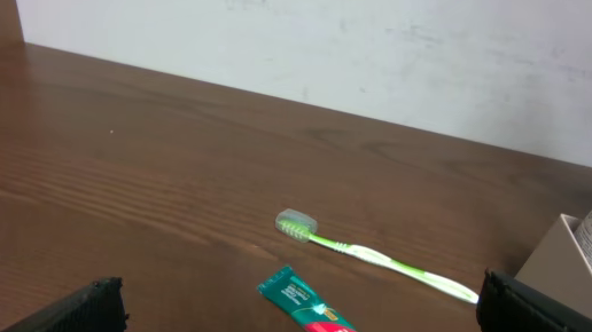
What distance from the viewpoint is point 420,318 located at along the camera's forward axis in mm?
300

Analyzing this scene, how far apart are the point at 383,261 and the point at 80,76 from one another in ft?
1.728

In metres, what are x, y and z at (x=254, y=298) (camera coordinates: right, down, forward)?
(-0.033, 0.103, 0.290)

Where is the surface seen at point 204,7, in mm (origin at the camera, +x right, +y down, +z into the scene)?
(-141, -245, 569)

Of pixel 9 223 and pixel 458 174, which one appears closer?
pixel 9 223

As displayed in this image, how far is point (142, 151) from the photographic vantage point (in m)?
0.430

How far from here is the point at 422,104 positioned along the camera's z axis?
598mm

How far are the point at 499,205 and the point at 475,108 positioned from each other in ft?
0.624

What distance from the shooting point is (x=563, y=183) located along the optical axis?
0.545 metres

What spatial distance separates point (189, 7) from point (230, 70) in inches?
4.43

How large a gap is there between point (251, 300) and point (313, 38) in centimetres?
41.6

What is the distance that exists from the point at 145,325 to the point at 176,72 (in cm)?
47.5

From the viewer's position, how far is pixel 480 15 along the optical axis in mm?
519

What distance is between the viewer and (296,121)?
564 millimetres

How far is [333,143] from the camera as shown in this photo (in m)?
0.524

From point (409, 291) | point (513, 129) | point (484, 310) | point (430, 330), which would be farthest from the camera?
point (513, 129)

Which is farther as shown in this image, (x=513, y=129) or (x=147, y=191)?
(x=513, y=129)

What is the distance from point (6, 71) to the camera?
545mm

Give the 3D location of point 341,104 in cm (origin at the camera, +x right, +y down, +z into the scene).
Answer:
(7.5, -10.2, 61.8)

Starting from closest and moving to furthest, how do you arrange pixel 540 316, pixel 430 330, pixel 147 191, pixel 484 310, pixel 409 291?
pixel 540 316
pixel 484 310
pixel 430 330
pixel 409 291
pixel 147 191

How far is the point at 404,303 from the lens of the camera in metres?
0.310

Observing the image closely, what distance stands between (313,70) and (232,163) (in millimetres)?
238

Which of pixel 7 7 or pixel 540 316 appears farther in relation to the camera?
pixel 7 7
